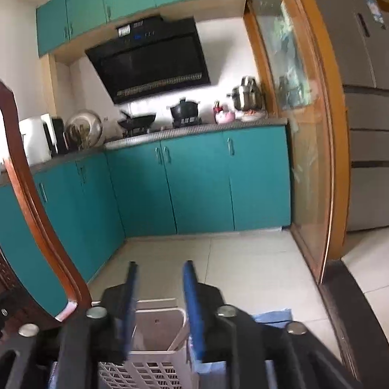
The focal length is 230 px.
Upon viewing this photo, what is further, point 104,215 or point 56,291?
point 104,215

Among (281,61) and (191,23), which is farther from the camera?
(191,23)

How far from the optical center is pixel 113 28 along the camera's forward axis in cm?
142.9

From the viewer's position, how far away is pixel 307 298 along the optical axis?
904mm

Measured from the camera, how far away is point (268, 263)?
123.6 centimetres

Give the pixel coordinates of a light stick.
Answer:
[179,338]

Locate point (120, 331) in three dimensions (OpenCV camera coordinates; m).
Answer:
(-0.023, 0.044, 0.061)

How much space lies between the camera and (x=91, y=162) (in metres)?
1.367

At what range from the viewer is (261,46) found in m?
1.489

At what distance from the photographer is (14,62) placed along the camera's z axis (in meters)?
1.132

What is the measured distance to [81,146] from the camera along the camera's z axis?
5.007ft

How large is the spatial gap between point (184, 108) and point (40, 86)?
121.9 centimetres

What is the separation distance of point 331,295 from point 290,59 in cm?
119.9

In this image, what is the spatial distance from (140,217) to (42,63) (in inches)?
63.40

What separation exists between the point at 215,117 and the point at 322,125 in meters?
0.947

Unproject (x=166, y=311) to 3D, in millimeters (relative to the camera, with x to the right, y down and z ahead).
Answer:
(-33, 153, 273)

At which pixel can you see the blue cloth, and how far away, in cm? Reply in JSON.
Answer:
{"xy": [273, 315], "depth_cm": 36.2}

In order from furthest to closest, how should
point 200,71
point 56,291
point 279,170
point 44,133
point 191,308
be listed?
point 200,71, point 279,170, point 44,133, point 56,291, point 191,308

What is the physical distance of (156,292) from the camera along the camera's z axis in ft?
3.728
